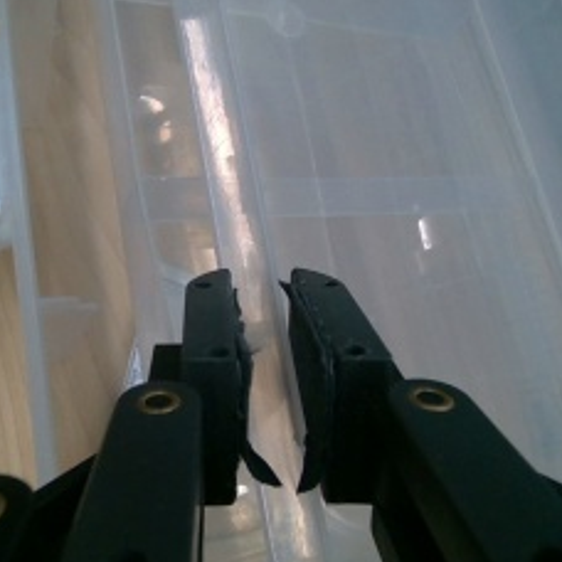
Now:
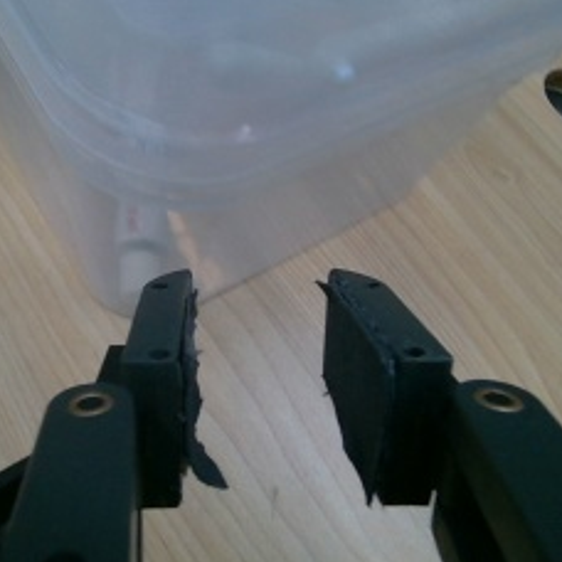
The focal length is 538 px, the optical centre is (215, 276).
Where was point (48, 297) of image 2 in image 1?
hidden
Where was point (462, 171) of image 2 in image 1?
hidden
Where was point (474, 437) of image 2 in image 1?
on the gripper
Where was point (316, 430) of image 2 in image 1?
out of view
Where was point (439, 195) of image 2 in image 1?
hidden
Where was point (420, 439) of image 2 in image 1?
on the gripper
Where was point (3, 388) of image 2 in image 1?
out of view
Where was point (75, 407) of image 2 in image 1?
on the gripper
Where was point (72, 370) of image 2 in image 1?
out of view
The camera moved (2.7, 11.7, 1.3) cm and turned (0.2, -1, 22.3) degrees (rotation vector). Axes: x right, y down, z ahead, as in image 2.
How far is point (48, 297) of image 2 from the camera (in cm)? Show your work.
Same point in image 1: hidden, so can't triangulate
Depth ~ 20.4 cm
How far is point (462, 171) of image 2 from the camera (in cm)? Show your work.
Same point in image 1: hidden, so can't triangulate
Depth ~ 27.5 cm
